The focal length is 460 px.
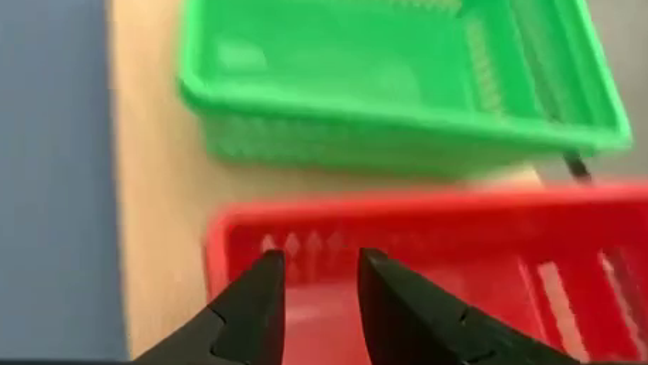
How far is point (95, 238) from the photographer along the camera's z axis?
0.190m

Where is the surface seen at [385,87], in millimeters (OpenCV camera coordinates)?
(27, -43, 209)

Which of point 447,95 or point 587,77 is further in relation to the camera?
point 447,95

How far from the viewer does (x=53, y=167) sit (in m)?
0.195

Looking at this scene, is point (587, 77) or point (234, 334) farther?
point (587, 77)

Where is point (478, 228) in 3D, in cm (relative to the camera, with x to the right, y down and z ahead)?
(4.5, 1.4, 14.1)

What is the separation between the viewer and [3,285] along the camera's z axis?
0.563 ft

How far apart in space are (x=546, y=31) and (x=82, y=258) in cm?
20.8

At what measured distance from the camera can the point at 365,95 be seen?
8.06 inches

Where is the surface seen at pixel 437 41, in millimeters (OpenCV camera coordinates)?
(53, -67, 225)

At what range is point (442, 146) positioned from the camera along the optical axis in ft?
0.487

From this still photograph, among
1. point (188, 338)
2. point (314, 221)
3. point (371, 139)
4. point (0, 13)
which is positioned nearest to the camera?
point (188, 338)

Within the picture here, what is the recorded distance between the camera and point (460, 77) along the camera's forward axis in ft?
0.718

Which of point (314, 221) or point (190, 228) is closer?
point (314, 221)

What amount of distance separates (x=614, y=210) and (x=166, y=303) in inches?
5.67

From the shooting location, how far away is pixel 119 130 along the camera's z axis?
16.9 centimetres

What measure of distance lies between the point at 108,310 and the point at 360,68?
15.0 centimetres

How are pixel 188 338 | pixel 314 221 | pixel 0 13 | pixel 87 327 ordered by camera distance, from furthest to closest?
pixel 0 13 > pixel 87 327 > pixel 314 221 > pixel 188 338

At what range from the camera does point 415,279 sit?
0.089 metres

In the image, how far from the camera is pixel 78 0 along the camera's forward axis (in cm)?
23.1

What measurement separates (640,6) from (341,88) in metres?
2.307

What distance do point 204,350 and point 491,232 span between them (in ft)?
0.363

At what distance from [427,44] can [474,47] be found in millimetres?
21
